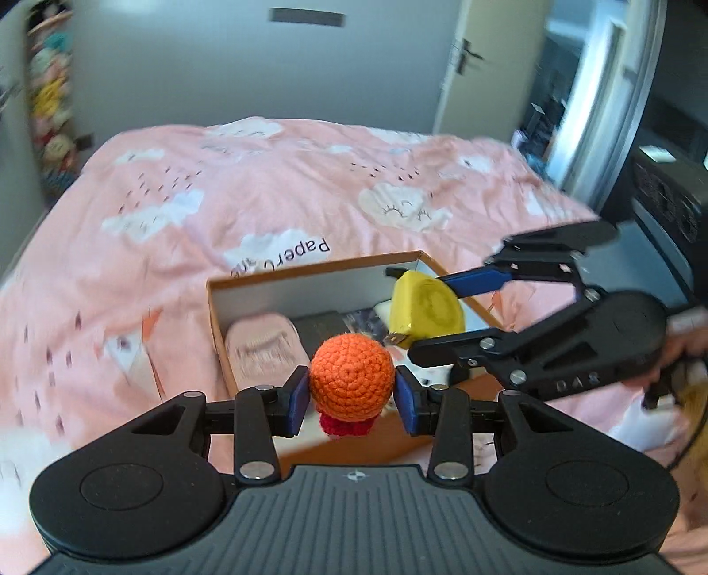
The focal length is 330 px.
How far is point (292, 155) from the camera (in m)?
0.649
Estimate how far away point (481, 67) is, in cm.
174.9
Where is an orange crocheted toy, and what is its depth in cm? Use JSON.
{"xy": [352, 383], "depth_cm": 13.2}
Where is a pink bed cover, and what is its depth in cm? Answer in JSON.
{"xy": [221, 190], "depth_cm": 54.4}
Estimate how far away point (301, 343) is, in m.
0.403
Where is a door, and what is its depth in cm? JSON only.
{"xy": [469, 67], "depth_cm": 173.3}
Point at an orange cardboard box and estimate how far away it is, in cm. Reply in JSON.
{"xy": [310, 270], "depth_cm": 40.2}
